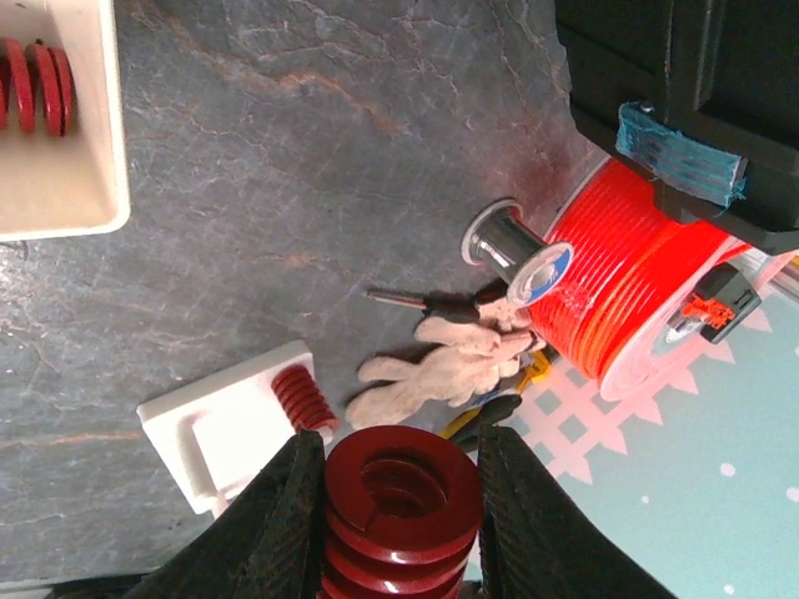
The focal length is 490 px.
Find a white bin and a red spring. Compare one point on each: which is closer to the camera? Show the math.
White bin: pixel (63, 184), depth ≈ 15.9 cm
Red spring: pixel (426, 527), depth ≈ 7.8 cm
Compare the depths: 7.8 < 15.9
Closer: red spring
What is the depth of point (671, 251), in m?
0.386
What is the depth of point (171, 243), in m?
0.247
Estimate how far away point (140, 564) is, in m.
0.427
